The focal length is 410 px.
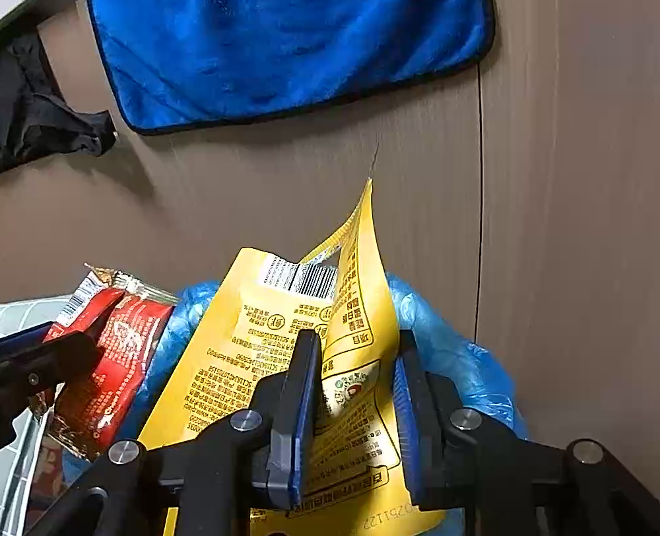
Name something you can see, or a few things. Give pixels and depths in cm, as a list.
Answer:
- red wrapper [121,352]: 15.8 cm
- yellow pouch [253,352]: 13.7 cm

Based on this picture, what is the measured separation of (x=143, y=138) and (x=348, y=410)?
37.6cm

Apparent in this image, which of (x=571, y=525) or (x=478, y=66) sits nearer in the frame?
(x=571, y=525)

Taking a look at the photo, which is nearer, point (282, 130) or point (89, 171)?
point (282, 130)

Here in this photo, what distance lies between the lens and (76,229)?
1.562ft

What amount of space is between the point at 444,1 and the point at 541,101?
11.3 cm

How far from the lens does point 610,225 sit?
0.191 m

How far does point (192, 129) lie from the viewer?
0.353 metres

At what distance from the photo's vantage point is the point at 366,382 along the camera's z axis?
0.106 meters

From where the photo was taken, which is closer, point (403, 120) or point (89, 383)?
point (89, 383)

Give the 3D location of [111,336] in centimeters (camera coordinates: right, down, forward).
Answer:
(-9.8, 3.2, 16.2)

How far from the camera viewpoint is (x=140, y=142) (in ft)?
1.243

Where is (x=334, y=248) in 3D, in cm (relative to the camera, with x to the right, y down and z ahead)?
(0.2, -0.8, 15.8)

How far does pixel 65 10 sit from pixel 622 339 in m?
0.542

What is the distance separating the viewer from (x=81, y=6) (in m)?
0.285

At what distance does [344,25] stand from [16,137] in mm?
435

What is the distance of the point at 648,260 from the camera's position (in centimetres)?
14.9

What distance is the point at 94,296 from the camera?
0.571ft
